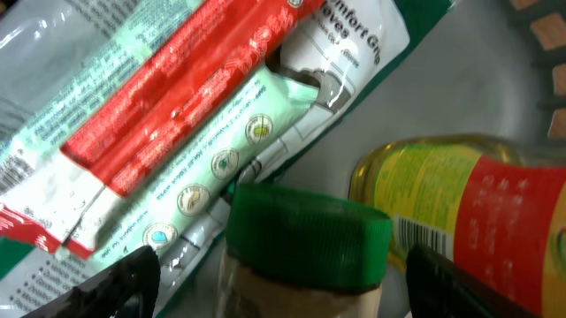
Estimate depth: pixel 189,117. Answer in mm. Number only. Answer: 98
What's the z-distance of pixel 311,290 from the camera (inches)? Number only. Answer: 3.1
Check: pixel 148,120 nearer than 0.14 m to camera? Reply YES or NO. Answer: YES
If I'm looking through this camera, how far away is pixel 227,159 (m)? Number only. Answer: 0.110
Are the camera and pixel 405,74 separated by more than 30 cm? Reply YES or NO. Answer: NO
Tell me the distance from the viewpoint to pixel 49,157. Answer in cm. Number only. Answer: 9.2
